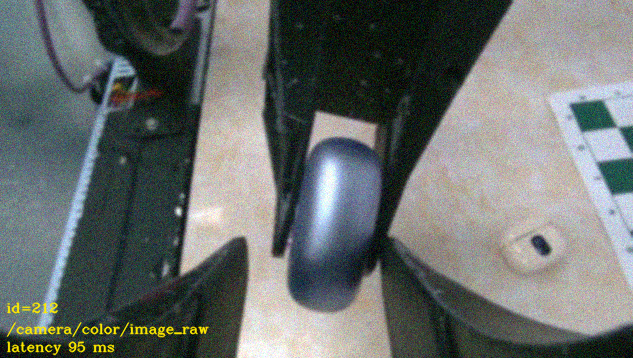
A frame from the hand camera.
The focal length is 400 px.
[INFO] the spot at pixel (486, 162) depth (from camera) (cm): 40.6
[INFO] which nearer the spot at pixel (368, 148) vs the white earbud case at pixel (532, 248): spot at pixel (368, 148)
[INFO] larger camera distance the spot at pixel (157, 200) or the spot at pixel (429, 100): spot at pixel (157, 200)
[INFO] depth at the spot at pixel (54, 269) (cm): 40.4
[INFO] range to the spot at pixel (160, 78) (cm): 49.2
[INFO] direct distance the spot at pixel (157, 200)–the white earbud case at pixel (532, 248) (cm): 37.2
